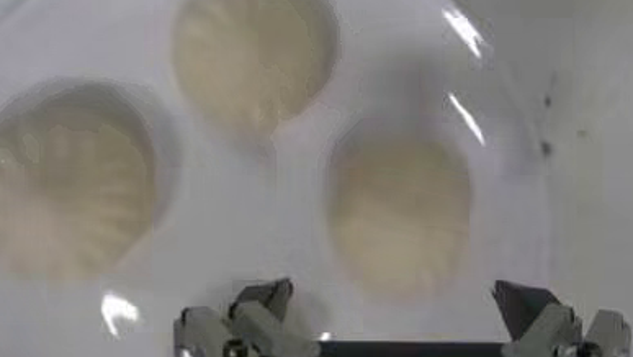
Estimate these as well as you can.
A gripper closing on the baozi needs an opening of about 83 millimeters.
